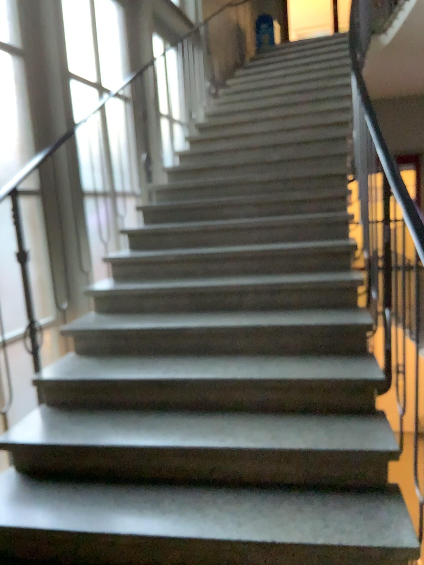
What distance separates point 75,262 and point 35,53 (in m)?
1.39

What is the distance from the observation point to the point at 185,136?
4816 millimetres

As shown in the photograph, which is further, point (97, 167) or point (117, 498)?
point (97, 167)

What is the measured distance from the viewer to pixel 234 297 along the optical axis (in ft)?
8.87

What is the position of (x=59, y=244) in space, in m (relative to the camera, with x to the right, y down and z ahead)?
(-1.01, -0.21, 3.20)

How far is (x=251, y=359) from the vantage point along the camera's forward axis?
7.64ft

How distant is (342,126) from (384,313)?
8.05 ft

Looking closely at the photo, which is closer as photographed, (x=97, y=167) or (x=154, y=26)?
(x=97, y=167)

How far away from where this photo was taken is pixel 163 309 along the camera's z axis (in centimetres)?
275

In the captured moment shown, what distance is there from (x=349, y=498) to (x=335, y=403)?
0.42 meters

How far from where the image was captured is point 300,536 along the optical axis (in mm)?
1541

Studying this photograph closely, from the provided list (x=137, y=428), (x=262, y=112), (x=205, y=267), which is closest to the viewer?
(x=137, y=428)

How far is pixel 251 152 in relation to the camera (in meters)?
4.24

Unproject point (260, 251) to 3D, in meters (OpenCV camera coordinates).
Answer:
(0.31, -0.16, 3.02)

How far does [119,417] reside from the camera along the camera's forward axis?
214cm

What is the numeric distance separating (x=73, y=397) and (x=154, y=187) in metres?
2.29

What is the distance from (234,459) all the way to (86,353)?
3.58 ft

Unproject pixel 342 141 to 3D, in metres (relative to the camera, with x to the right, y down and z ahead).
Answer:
(1.04, -1.07, 3.81)

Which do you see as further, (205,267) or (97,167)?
(97,167)

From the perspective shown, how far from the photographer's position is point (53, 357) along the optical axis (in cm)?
282

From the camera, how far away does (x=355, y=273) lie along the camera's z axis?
2.62 m

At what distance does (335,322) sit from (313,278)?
1.37ft

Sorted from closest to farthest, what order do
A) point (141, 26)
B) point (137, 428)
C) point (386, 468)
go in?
point (386, 468), point (137, 428), point (141, 26)
